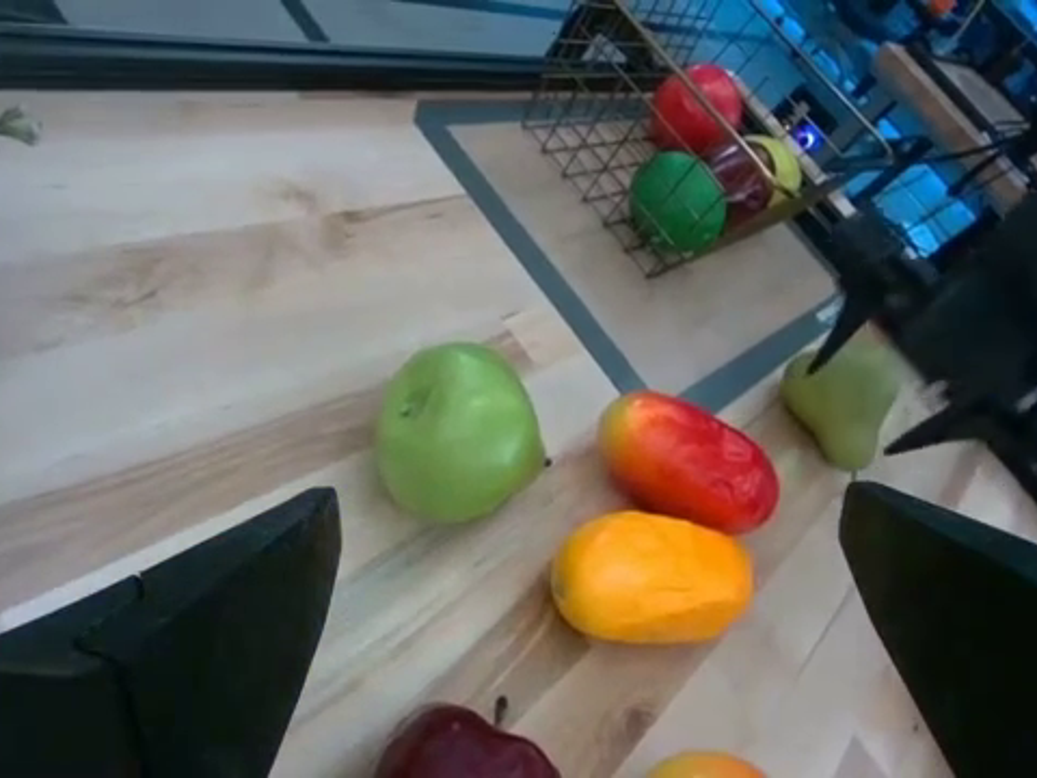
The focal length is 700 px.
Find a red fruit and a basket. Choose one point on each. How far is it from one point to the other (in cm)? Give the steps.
Red fruit: at (690, 467), depth ≈ 35.6 cm
Basket: at (638, 50), depth ≈ 70.1 cm
Offset across the image ≈ 38.5 cm
Depth offset = 70.1 − 35.6 = 34.5 cm
Straight-line distance = √(offset across the image² + depth offset²) = √(38.5² + 34.5²) = 51.7 cm
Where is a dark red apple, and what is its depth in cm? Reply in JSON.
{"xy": [446, 744], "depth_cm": 21.6}
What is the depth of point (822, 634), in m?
0.42
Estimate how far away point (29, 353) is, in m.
0.26
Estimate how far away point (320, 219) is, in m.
0.38
